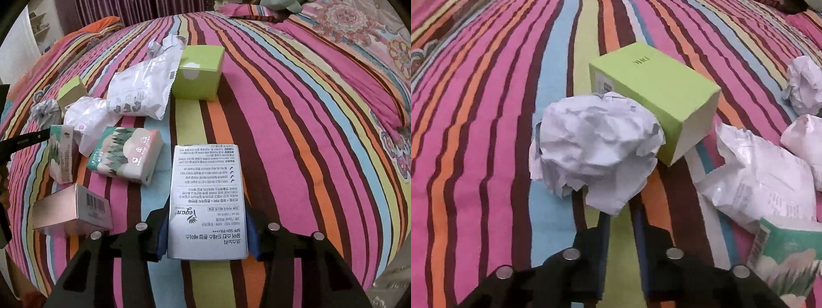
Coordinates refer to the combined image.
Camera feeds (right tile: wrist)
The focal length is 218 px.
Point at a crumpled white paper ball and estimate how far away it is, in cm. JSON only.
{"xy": [595, 148], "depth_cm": 9.9}
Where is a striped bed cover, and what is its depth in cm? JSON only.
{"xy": [481, 109], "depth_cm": 18.2}
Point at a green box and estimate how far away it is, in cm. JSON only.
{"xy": [657, 98], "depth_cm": 12.6}
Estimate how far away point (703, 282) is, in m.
0.06
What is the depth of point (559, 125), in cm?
9.8
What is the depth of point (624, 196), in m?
0.11
